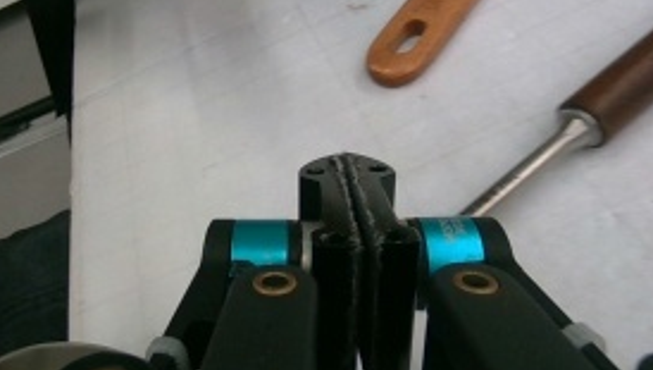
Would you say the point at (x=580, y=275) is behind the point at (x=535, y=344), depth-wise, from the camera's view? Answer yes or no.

yes

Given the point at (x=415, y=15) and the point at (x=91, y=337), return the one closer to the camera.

the point at (x=91, y=337)

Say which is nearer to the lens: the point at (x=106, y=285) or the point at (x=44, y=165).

the point at (x=106, y=285)

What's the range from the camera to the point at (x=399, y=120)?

~19.0 centimetres

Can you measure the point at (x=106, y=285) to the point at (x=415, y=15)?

~15.6 centimetres

